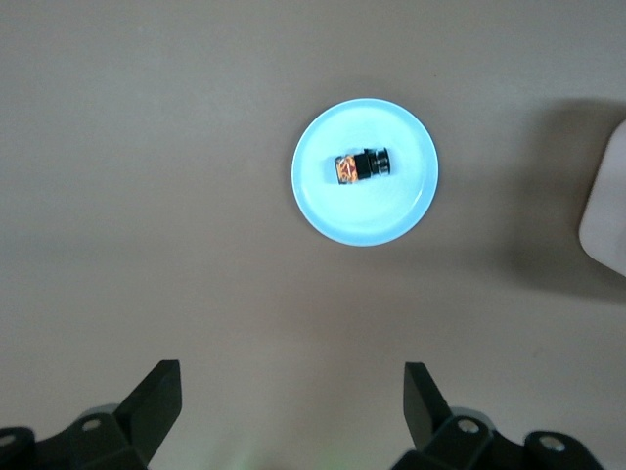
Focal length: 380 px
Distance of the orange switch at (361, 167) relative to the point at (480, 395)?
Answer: 39.8 cm
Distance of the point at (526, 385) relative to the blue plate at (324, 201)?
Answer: 41.8 cm
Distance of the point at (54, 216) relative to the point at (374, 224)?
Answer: 44.9 cm
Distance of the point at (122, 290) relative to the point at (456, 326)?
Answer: 49.3 cm
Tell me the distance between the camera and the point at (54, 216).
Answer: Its depth is about 53.1 cm.
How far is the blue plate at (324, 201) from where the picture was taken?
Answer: Roughly 50.6 cm.
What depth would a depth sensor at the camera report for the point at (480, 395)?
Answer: Maybe 57.9 cm.
